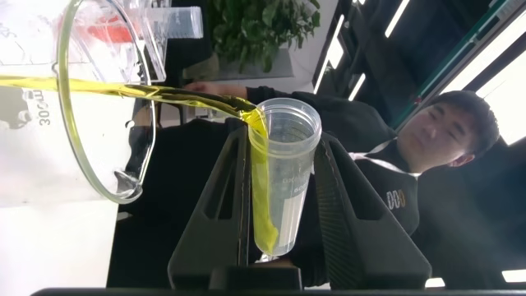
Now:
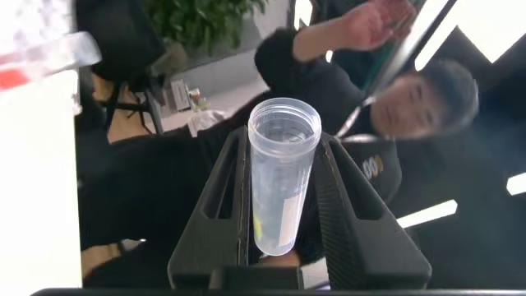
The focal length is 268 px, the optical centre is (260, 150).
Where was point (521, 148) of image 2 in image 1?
[524, 239]
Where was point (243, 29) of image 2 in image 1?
[277, 56]
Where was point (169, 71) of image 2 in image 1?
[197, 77]
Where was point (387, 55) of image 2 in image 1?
[407, 115]
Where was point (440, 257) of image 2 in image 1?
out of view
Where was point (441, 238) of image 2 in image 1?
out of view
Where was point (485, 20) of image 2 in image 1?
[509, 106]
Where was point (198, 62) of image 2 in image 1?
[227, 76]
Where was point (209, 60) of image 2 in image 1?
[238, 76]
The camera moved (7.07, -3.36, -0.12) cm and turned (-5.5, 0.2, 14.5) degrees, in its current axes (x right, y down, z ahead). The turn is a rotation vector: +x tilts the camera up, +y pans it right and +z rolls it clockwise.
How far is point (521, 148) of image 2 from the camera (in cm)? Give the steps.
In image 1: (524, 239)
Lens distortion: small
Corrected for the turn = (524, 239) rotated by (5.5, -0.2, -14.5) degrees = (529, 145)
Parallax in x = 529 - 521 = 8 px, too small to triangulate
Depth: about 273.5 cm
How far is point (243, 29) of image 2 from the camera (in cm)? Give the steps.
In image 1: (277, 56)
Lens distortion: small
Corrected for the turn = (277, 56) rotated by (5.5, -0.2, -14.5) degrees = (248, 25)
Parallax in x = 248 - 243 = 5 px, too small to triangulate
Depth: about 327.6 cm
